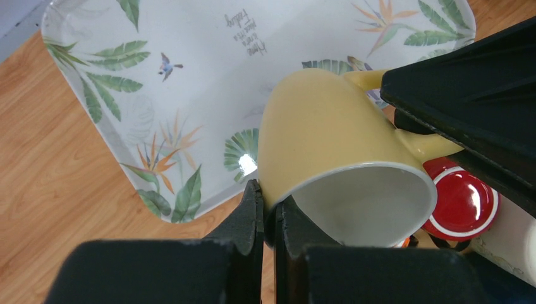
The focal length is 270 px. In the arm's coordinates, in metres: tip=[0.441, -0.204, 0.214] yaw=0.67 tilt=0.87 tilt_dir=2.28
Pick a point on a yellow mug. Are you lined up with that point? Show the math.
Yellow mug: at (339, 161)
Going straight down, the gripper lands at: (276, 164)
Gap right in the picture ~ 0.028 m
Gap up in the picture ~ 0.016 m
Picture right, in the arm's axes = (cos(yaw), sin(yaw)) = (cos(0.67), sin(0.67)) = (0.784, 0.621)
Picture up, in the arm's axes = (-sin(yaw), cos(yaw)) = (-0.621, 0.784)
Move = gap right * picture right + gap up * picture up = 0.028 * (0.784, 0.621) + 0.016 * (-0.621, 0.784) = (0.012, 0.030) m
Target = tip + move = (0.441, -0.204) + (0.012, 0.030) = (0.453, -0.174) m
Length of the move = sqrt(0.012**2 + 0.030**2) = 0.032 m
Lined up (within 0.02 m)? 0.032 >= 0.02, so no
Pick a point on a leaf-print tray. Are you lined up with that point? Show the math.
Leaf-print tray: at (174, 66)
Going straight down, the gripper lands at: (276, 164)
Gap right in the picture ~ -0.127 m
Gap up in the picture ~ 0.118 m
Picture right, in the arm's axes = (cos(yaw), sin(yaw)) = (cos(0.67), sin(0.67)) = (0.784, 0.621)
Picture up, in the arm's axes = (-sin(yaw), cos(yaw)) = (-0.621, 0.784)
Move = gap right * picture right + gap up * picture up = -0.127 * (0.784, 0.621) + 0.118 * (-0.621, 0.784) = (-0.173, 0.014) m
Target = tip + move = (0.441, -0.204) + (-0.173, 0.014) = (0.268, -0.190) m
Length of the move = sqrt((-0.173)**2 + 0.014**2) = 0.174 m
Lined up (within 0.02 m)? 0.174 >= 0.02, so no
